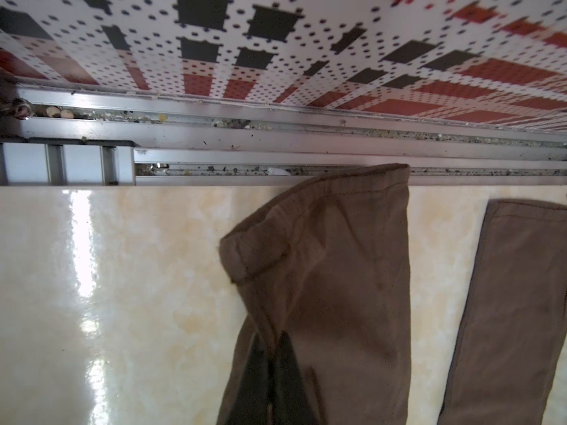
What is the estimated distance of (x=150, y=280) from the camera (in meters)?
0.158

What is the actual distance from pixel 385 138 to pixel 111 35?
258mm

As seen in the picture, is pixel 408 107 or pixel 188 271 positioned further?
pixel 408 107

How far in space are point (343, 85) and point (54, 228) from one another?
0.212 m

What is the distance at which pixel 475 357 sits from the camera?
0.298 m

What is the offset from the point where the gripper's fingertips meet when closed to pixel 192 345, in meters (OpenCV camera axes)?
(-0.062, 0.043, 0.078)

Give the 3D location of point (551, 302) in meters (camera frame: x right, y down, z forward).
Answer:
(0.358, 0.113, 0.343)

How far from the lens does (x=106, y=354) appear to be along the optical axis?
0.153m

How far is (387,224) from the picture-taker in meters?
0.222

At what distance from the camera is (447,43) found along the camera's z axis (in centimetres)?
12.6

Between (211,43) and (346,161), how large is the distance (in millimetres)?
148

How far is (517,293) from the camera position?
1.028 ft

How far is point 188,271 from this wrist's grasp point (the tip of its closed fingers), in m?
0.095

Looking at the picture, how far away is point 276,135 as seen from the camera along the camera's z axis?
22.8 centimetres

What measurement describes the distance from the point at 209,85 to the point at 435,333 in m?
0.318

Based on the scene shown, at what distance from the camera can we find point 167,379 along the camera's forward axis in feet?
0.558

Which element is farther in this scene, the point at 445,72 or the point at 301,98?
the point at 301,98

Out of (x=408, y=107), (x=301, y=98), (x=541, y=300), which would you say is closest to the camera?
(x=301, y=98)

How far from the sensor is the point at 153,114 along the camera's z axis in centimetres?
19.1

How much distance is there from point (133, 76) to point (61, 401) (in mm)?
206

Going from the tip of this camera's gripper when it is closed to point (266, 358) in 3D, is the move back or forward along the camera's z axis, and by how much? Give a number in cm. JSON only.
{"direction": "back", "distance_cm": 1.7}

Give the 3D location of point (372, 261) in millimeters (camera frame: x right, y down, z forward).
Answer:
(78, 40, 218)

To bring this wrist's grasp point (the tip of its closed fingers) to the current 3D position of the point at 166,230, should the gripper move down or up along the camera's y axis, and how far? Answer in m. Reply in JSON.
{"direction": "up", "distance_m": 0.038}

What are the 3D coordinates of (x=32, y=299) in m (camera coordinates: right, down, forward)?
(-0.151, 0.049, 0.135)

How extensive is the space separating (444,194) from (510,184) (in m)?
0.107

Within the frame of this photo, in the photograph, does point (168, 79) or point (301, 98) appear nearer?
point (168, 79)

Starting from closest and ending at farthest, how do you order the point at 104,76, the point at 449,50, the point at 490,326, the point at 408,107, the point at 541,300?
1. the point at 449,50
2. the point at 104,76
3. the point at 408,107
4. the point at 490,326
5. the point at 541,300
